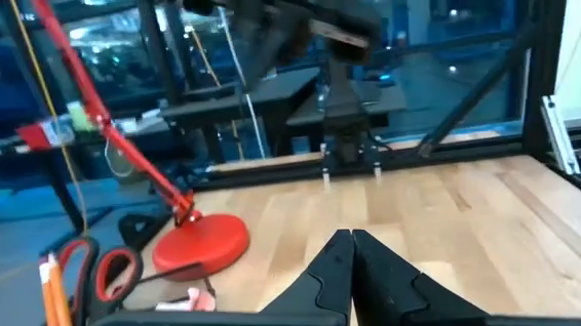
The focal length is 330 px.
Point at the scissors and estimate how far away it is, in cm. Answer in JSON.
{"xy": [97, 302], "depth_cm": 27.1}
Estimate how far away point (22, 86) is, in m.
3.270
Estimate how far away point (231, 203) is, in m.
0.682
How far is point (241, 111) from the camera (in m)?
1.017
